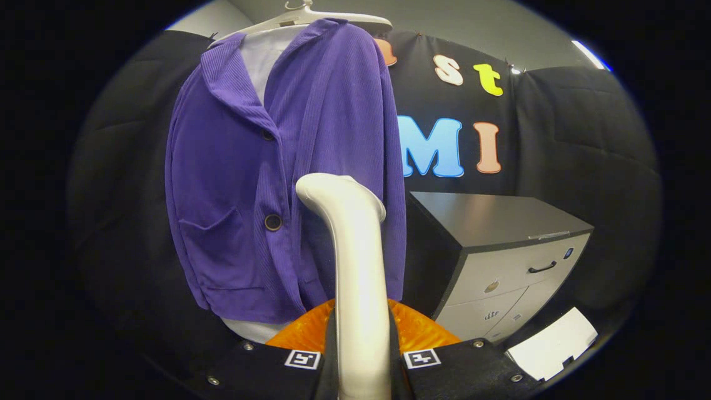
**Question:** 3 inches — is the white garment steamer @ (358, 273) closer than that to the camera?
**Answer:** no

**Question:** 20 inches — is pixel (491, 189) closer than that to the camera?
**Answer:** no

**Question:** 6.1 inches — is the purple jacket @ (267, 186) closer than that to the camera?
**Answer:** no

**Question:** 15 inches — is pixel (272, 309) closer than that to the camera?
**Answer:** yes

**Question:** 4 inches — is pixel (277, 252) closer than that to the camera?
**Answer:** no

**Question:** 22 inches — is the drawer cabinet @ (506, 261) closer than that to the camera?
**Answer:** yes

